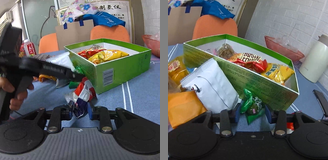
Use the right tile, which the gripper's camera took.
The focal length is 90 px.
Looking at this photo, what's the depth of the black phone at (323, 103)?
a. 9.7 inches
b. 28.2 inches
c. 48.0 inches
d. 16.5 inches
a
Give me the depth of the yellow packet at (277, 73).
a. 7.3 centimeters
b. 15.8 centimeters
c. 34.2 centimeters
b
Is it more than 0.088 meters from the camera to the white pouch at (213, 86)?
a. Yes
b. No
a
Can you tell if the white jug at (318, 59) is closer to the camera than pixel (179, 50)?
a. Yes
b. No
b
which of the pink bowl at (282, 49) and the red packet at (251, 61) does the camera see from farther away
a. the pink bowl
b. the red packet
a
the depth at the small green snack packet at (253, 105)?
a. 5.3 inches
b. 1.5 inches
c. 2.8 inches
a
